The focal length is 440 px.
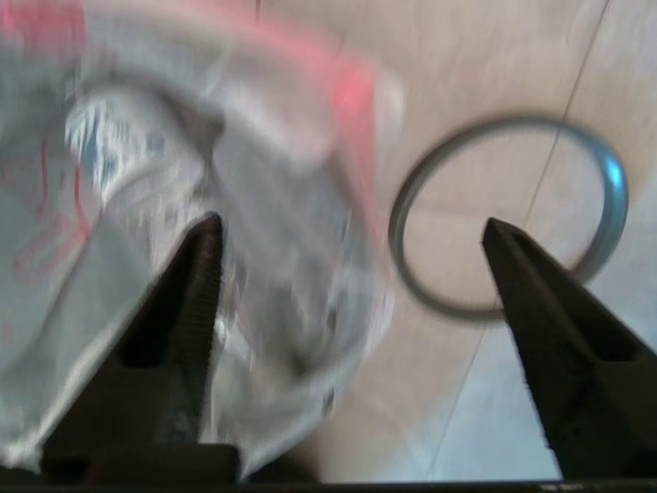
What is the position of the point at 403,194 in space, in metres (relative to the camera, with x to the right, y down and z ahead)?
(0.080, -0.056, 0.479)

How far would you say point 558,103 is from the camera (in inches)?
16.97

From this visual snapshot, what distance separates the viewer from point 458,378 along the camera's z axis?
0.623 metres

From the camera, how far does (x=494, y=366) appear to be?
2.014 ft

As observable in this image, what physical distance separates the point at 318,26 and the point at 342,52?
3.2 centimetres

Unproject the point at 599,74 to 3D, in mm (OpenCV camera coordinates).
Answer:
(255, -162, 417)

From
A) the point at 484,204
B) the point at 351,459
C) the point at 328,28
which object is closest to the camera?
the point at 328,28

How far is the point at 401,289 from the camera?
548mm

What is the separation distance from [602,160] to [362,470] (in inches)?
22.52

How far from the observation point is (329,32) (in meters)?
0.391

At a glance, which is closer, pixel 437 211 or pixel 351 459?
pixel 437 211

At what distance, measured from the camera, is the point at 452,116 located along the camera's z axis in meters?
0.435

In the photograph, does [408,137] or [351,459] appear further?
[351,459]

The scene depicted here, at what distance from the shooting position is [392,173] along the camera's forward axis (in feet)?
1.534

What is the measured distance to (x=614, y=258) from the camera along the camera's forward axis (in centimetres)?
53.0

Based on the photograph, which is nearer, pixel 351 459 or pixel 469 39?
pixel 469 39

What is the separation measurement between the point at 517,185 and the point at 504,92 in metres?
0.104

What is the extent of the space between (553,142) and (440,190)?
12.1 cm

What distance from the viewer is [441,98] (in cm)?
42.5

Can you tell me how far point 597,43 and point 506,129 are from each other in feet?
0.340

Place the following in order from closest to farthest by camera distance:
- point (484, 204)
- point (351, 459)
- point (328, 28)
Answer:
point (328, 28)
point (484, 204)
point (351, 459)

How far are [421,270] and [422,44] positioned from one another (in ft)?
0.823

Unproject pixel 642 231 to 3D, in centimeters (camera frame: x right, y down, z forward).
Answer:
(36.3, -1.8, 51.1)
